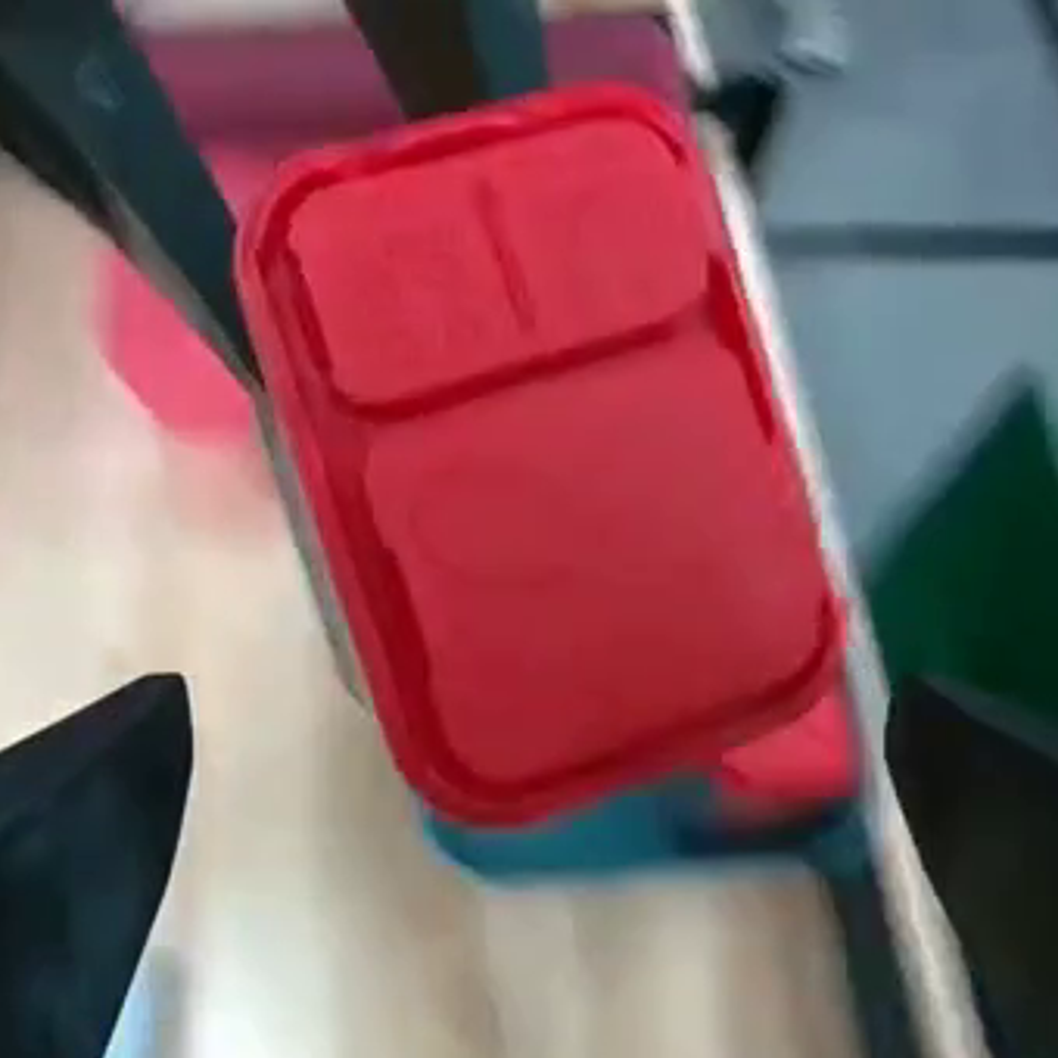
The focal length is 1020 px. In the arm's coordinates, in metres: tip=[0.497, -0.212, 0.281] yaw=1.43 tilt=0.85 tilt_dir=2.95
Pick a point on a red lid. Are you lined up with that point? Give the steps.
Red lid: pixel (536, 437)
Going straight down, the gripper lands at: (565, 727)
Gap right in the image ≈ -0.006 m
Gap up in the image ≈ 0.017 m
Image right, in the arm's axes = (cos(yaw), sin(yaw)) = (cos(1.43), sin(1.43)) = (0.140, 0.990)
Image up, in the arm's axes = (-sin(yaw), cos(yaw)) = (-0.990, 0.140)
Move = gap right · image right + gap up · image up = -0.006 · (0.140, 0.990) + 0.017 · (-0.990, 0.140) = (-0.018, -0.004) m
Target = tip + move = (0.497, -0.212) + (-0.018, -0.004) = (0.479, -0.216) m
Length of the move = √((-0.018)² + (-0.004)²) = 0.018 m
Lined up (within 0.02 m)? 0.018 < 0.02, so yes
